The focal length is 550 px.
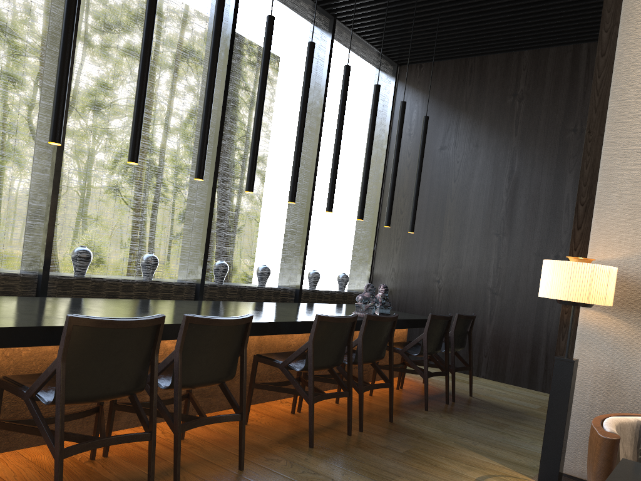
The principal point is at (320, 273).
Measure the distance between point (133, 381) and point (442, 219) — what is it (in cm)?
532

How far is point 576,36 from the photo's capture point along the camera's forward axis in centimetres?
605

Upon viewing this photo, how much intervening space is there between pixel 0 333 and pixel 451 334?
387cm

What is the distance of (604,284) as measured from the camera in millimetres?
2873

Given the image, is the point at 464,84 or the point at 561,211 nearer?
the point at 561,211

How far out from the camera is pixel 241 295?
228 inches

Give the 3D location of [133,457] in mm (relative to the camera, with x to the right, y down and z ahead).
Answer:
(-987, 973, 2929)

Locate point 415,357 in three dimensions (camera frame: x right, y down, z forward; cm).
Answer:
(123, 110, 720)

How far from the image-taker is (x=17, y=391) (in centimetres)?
232

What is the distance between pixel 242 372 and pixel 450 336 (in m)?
2.80

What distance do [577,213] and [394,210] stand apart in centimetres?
427

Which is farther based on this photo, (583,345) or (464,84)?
(464,84)

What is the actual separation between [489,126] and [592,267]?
435 cm

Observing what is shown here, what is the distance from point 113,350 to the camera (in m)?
2.33

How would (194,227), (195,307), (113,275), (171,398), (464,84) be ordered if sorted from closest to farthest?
(171,398) → (195,307) → (113,275) → (194,227) → (464,84)

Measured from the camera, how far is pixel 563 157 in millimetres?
6252

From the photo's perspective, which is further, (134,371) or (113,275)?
(113,275)

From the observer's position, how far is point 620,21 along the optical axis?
10.7 feet

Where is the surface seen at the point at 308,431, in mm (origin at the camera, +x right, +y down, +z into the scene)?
(-72, 983, 3440)

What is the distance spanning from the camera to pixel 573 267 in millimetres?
2892

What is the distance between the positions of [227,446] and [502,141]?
5098 mm

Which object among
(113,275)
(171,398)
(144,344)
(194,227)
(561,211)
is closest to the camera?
(144,344)

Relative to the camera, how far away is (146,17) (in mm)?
3177
